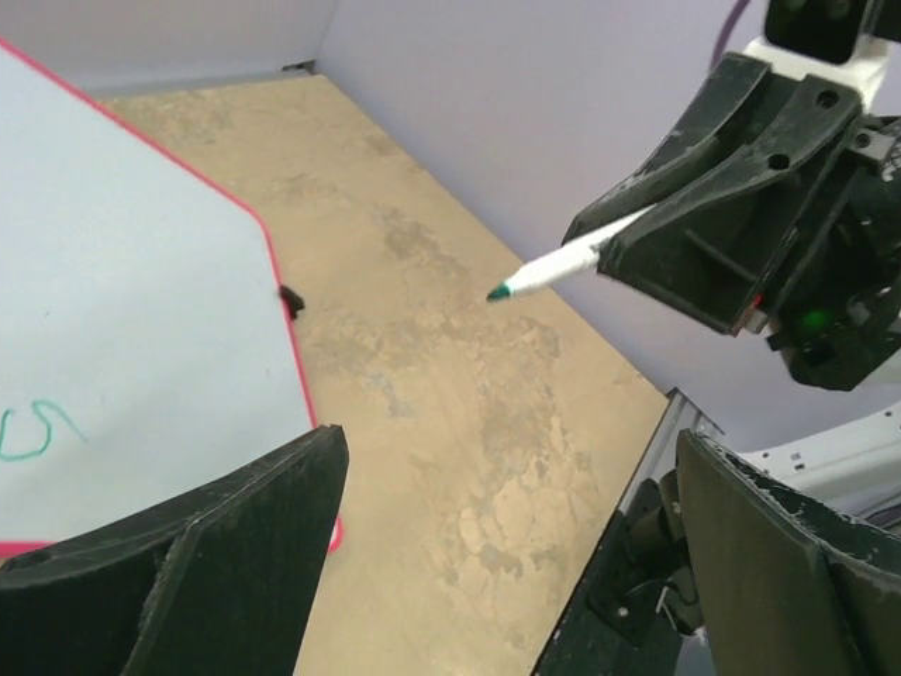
Prompt: In a straight line, is the word at (40, 404) within 60 cm of where the gripper's fingertips are? Answer in JSON.
Response: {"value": true}

Prompt: So to get the whiteboard at (118, 373) to the marker at (577, 257), are we moving it closer to the camera or farther from the camera? Answer in JSON.
Response: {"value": "closer"}

Prompt: Taking the word at (40, 404) as the fixed target, in which direction, right or left, must the marker at (577, 257) travel within the frame? Answer in JSON.
Response: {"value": "left"}

Prompt: Seen in this image, does the gripper lie right or left of the whiteboard at (118, 373)? Answer in JSON.
Response: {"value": "right"}

Prompt: To be placed on the marker at (577, 257), does the word at (40, 404) have to go down or up in the frame? Answer in JSON.
Response: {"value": "up"}

Prompt: Which is it in the photo: is the whiteboard at (118, 373) up or down from the marker at (577, 257)? Answer in JSON.
Response: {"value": "down"}

